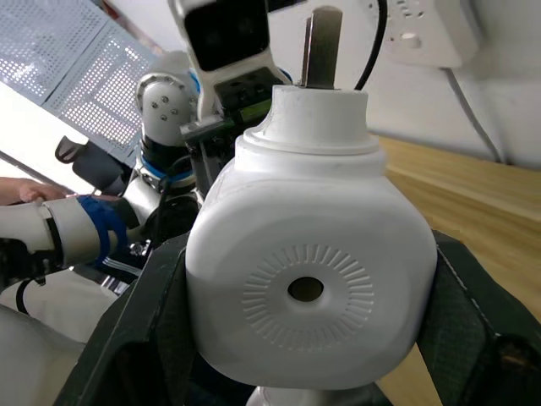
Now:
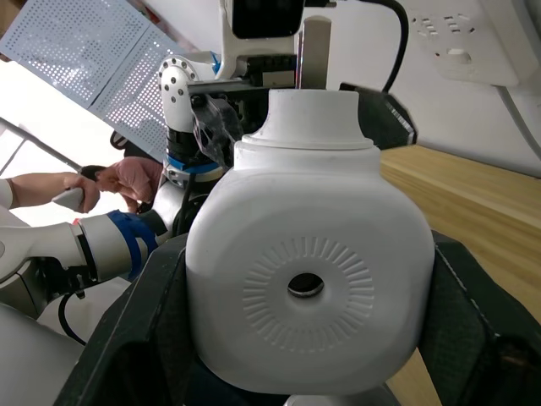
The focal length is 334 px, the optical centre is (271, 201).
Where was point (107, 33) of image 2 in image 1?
[62, 26]
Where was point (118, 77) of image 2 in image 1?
[75, 73]
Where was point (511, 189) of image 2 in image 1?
[461, 170]
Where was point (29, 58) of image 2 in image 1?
out of view
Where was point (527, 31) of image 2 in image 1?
[467, 15]
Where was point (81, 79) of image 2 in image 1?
[34, 74]
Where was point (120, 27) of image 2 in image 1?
[76, 21]
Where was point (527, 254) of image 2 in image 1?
[476, 227]
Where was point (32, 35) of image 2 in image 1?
out of view
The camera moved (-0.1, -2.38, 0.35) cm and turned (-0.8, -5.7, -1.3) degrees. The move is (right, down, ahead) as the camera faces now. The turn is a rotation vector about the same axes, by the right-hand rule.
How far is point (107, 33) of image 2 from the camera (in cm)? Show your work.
In image 1: (62, 26)
Lens distortion: small
Corrected for the turn = (62, 26) rotated by (0.8, 5.7, 1.3) degrees = (108, 26)
Parallax in y = 26 - 33 = -7 px, too small to triangulate
Depth ≈ 109.8 cm
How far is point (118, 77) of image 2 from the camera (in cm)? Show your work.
In image 1: (75, 73)
Lens distortion: small
Corrected for the turn = (75, 73) rotated by (0.8, 5.7, 1.3) degrees = (119, 70)
Parallax in y = 70 - 77 = -7 px, too small to triangulate
Depth ≈ 114.9 cm
